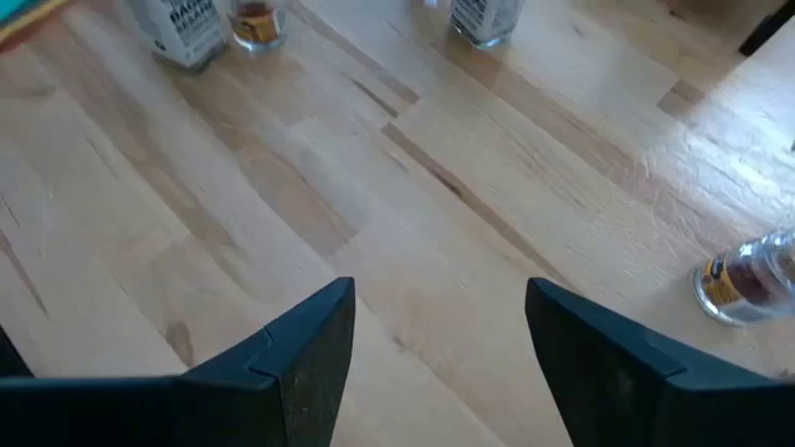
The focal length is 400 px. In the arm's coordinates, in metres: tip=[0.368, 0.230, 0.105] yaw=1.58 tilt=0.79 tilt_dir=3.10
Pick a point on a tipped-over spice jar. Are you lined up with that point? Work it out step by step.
Tipped-over spice jar: at (743, 284)
Spot straight below the gripper: (413, 349)
Offset right in the picture ≈ 0.175 m
Offset up in the picture ≈ 0.030 m
Picture right, in the arm's axes = (cos(yaw), sin(yaw)) = (cos(1.58), sin(1.58)) = (-0.009, 1.000)
Picture up, in the arm's axes = (-sin(yaw), cos(yaw)) = (-1.000, -0.009)
Move = offset right × picture right + offset up × picture up = 0.175 × (-0.009, 1.000) + 0.030 × (-1.000, -0.009) = (-0.032, 0.175) m
Goal = tip + move = (0.368, 0.230) + (-0.032, 0.175) = (0.336, 0.405) m
Length of the move = √((-0.032)² + 0.175²) = 0.178 m
Lined up (within 0.02 m)? 0.178 ≥ 0.02, so no
